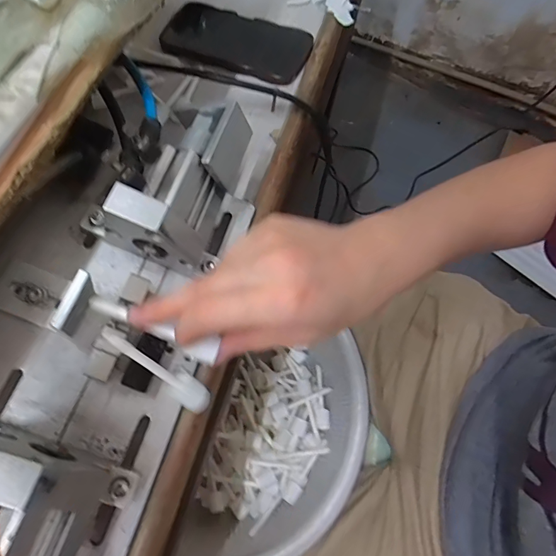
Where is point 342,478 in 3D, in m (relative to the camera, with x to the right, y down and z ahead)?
(0.064, 0.207, 0.445)

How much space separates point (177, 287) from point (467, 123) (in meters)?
1.400

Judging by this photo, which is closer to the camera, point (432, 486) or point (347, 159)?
point (432, 486)

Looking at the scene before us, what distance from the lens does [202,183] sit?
279 millimetres

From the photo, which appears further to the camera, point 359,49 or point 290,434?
point 359,49

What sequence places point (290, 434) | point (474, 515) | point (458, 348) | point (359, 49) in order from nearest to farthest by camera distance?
point (474, 515)
point (458, 348)
point (290, 434)
point (359, 49)

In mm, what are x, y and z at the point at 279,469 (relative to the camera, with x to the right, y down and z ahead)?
(-2, 221, 490)

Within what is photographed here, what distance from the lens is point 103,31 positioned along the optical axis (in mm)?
227

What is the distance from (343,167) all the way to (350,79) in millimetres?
303

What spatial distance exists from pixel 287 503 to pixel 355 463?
107 millimetres

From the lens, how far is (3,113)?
0.644ft

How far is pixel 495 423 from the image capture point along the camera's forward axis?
0.367 metres

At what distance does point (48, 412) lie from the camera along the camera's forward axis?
0.255 m

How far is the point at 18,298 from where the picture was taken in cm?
25.5

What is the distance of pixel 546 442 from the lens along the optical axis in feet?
0.828

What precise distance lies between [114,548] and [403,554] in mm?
266

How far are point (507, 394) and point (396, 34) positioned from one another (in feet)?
4.604

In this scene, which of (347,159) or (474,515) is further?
(347,159)

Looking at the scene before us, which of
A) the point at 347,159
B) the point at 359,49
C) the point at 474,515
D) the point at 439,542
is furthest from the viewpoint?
the point at 359,49

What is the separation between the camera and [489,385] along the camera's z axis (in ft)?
1.292

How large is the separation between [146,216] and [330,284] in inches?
4.72

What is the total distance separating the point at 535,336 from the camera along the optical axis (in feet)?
1.401

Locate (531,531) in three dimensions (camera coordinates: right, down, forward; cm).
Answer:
(14.1, 14.1, 25.5)
